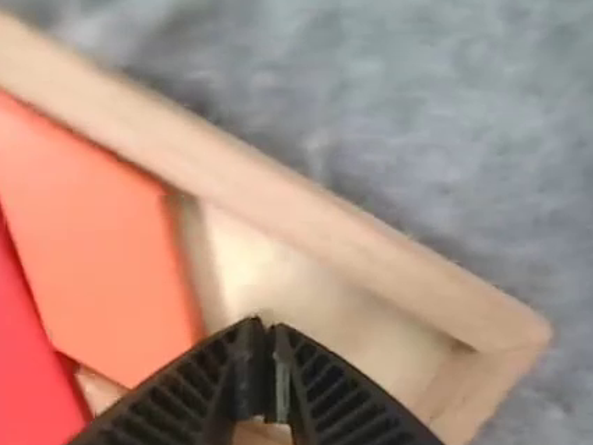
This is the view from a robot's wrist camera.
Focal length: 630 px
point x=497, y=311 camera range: 11.5 cm
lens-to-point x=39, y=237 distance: 11.6 cm
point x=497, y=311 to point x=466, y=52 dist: 4.7 cm
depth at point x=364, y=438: 9.4 cm
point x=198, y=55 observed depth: 10.9 cm
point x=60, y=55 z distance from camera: 10.4 cm
